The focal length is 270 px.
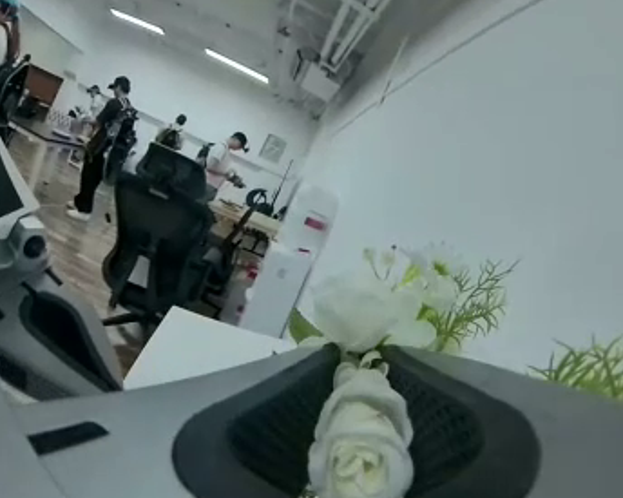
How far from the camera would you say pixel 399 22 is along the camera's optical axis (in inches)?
94.28

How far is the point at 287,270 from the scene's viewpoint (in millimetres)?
1988

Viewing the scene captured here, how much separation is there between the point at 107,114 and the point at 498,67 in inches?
144.11

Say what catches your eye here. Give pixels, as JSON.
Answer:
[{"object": "white rose", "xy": [359, 457]}]

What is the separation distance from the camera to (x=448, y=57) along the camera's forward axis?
3.681 feet

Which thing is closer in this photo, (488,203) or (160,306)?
(488,203)

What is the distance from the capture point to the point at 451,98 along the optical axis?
963 millimetres

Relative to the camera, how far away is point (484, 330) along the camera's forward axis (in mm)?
503

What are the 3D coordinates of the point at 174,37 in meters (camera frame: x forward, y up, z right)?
(4.770, 4.461, -3.205)

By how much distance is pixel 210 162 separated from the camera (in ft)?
11.273

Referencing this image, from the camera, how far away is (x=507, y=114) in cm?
61.9

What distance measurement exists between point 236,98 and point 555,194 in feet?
20.231

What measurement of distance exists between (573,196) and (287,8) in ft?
14.697

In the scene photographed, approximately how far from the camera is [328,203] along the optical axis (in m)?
1.947

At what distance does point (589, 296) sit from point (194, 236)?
156.2 cm

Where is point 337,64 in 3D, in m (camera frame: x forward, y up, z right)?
(2.932, 2.287, 0.266)

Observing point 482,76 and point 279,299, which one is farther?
point 279,299
